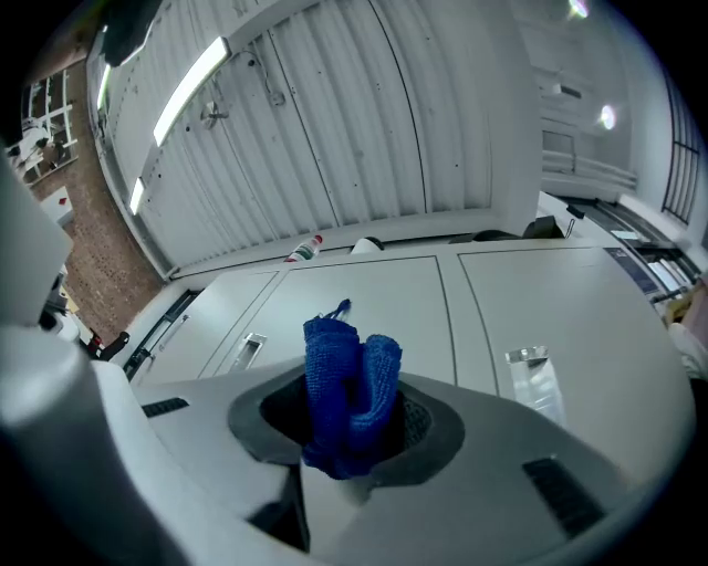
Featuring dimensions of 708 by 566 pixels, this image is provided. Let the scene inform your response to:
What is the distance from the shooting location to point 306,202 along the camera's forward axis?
1346 mm

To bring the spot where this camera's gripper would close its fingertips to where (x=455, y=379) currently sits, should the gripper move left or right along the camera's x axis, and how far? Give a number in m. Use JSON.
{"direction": "right", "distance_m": 0.085}

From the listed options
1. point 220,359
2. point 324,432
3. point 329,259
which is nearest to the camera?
point 324,432

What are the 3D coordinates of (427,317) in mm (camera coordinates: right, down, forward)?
(75, 39, 155)

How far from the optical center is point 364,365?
6.9 centimetres

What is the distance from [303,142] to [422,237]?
3.683ft

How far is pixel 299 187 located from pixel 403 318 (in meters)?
1.44

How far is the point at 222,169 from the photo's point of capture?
121.4cm

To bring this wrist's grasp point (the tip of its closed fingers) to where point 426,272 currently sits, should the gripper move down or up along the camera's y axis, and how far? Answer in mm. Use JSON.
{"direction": "up", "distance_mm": 60}

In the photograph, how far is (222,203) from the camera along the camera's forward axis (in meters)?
1.48

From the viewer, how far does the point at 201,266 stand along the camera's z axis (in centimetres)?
220.7

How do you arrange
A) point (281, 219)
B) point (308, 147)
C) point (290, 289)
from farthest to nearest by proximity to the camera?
point (281, 219)
point (308, 147)
point (290, 289)

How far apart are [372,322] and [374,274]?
0.264 ft

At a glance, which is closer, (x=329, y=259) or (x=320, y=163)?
(x=329, y=259)

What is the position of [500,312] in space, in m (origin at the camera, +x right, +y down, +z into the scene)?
(0.144, 0.033, 0.129)

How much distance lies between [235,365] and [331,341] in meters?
0.18

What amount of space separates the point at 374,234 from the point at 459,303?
3.674ft

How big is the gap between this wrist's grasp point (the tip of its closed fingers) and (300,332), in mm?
98

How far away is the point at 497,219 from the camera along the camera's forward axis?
893 mm

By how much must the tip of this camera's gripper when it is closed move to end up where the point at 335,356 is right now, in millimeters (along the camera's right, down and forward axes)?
(0, -19, -38)

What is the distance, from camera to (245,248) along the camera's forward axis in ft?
6.12

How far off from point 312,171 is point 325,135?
0.963ft

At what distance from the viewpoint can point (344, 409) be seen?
64 millimetres

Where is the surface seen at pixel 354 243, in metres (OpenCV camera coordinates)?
(0.021, -0.270, 1.292)

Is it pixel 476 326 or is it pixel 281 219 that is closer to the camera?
pixel 476 326

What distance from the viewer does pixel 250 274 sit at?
0.37 meters

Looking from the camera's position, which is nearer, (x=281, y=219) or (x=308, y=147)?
(x=308, y=147)
